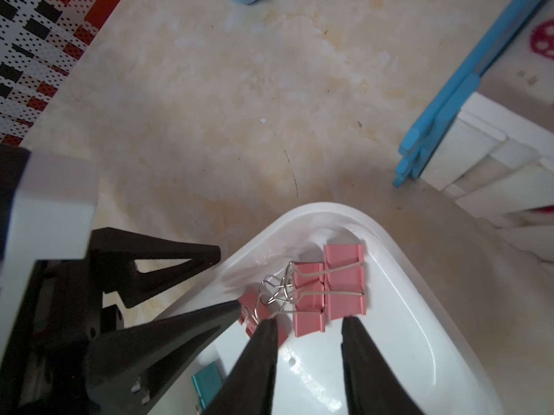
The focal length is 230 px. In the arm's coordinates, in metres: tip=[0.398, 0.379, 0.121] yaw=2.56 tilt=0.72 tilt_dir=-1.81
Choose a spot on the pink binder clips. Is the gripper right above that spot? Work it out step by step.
Pink binder clips: at (326, 287)
Where the gripper would land: (340, 300)
Gap right in the image ≈ -0.010 m
Gap up in the image ≈ 0.009 m
Image right, in the arm's axes = (cos(yaw), sin(yaw)) = (cos(2.56), sin(2.56)) = (-0.836, 0.549)
Image up, in the arm's axes = (-sin(yaw), cos(yaw)) = (-0.549, -0.836)
Move = gap right × image right + gap up × image up = -0.010 × (-0.836, 0.549) + 0.009 × (-0.549, -0.836) = (0.003, -0.013) m
Goal = tip + move = (0.398, 0.379) + (0.003, -0.013) = (0.401, 0.366) m
Length of the move = √(0.003² + (-0.013)²) = 0.013 m
Lined up (within 0.02 m)? 0.013 < 0.02, so yes
